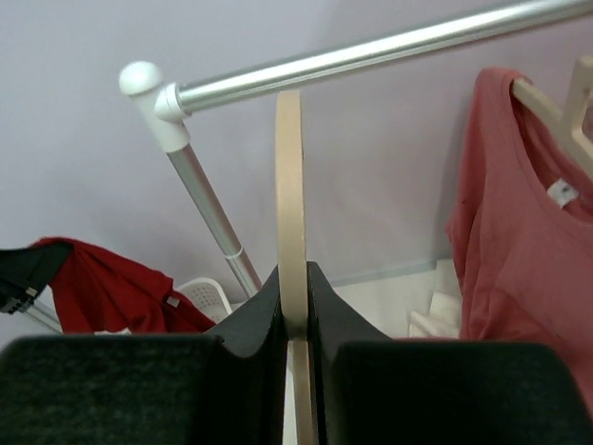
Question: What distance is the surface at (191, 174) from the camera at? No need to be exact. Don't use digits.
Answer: Thirty centimetres.

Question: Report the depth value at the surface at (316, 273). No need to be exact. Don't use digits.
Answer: Thirteen centimetres.

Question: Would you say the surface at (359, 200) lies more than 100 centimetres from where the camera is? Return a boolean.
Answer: False

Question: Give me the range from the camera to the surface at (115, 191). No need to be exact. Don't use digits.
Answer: Sixty-three centimetres.

